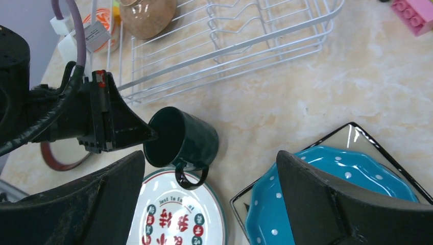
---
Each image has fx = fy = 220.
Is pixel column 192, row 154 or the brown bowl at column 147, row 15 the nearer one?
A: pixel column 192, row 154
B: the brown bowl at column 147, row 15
A
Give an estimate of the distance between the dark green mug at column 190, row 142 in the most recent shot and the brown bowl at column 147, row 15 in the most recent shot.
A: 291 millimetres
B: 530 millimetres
A
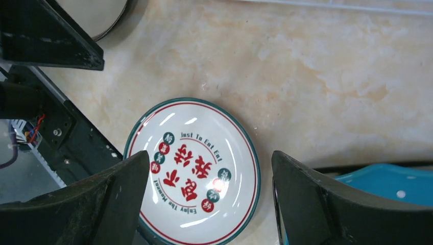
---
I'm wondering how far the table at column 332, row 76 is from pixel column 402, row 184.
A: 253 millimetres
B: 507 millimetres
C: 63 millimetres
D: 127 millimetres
D
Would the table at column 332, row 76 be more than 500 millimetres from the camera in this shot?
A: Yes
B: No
B
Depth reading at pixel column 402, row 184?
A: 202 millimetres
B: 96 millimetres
A
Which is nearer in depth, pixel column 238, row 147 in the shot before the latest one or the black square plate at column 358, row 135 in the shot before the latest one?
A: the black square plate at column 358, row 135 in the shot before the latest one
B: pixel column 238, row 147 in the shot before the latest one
A
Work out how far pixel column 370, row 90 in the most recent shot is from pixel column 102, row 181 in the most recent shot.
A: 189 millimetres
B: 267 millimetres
B
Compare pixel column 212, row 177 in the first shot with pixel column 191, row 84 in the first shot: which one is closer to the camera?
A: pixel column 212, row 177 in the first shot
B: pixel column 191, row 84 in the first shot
A
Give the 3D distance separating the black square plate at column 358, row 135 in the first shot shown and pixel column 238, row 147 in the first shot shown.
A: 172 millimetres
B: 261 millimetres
A
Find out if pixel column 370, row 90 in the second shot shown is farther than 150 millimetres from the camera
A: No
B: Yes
B
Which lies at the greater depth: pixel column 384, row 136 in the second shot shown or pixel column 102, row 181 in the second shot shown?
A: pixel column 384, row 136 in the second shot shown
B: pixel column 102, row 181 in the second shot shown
A
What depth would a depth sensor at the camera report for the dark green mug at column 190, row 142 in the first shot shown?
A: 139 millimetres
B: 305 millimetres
B
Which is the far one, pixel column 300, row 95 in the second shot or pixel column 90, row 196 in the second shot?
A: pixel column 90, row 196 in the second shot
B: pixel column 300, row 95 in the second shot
B
